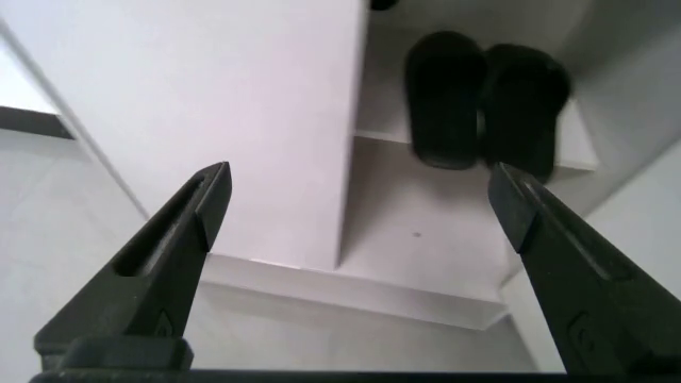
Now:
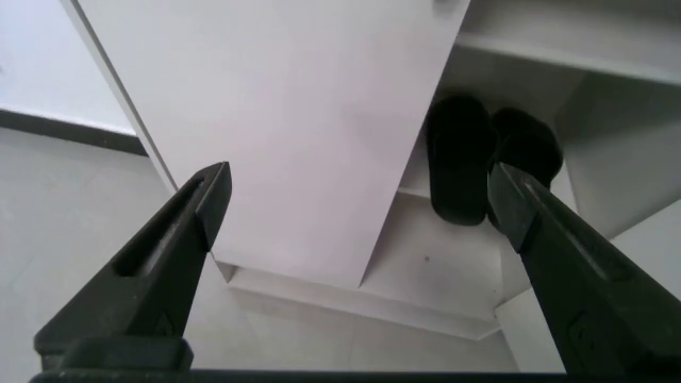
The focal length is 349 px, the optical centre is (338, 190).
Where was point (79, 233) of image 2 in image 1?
[29, 229]
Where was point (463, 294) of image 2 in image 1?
[462, 272]
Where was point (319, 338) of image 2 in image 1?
[299, 336]
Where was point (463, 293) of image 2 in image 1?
[462, 271]
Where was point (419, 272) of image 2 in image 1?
[409, 250]
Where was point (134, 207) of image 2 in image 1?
[93, 200]
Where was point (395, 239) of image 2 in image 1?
[380, 215]
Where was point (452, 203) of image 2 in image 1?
[437, 145]
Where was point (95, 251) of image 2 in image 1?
[45, 248]
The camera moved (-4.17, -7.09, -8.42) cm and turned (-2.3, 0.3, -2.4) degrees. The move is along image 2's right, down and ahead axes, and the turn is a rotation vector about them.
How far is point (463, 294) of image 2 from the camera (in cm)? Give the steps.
In image 1: (462, 272)
Lens distortion: small
Without the rotation = (462, 272) rotated by (2.3, -0.3, 2.4) degrees = (456, 262)
Shift in y = 262 - 294 = -32 px
Pixels from centre = 262 - 190 = 72 px
Depth = (focal length * move down - pixels from centre * move ahead) / shift = (349 * (-7.09) - 72 * (-8.42)) / (-32) = (-2474.41 - (-606.24)) / (-32) = -1868.17 / (-32) = 58.4 cm
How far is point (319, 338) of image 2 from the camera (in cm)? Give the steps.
In image 1: (299, 336)
Lens distortion: small
Without the rotation = (299, 336) rotated by (2.3, -0.3, 2.4) degrees = (292, 318)
Shift in x = 292 - 319 = -27 px
Pixels from centre = 292 - 338 = -46 px
Depth = (focal length * move right - pixels from centre * move ahead) / shift = (349 * (-4.17) - (-46) * (-8.42)) / (-27) = (-1455.33 - 387.32) / (-27) = -1842.65 / (-27) = 68.2 cm
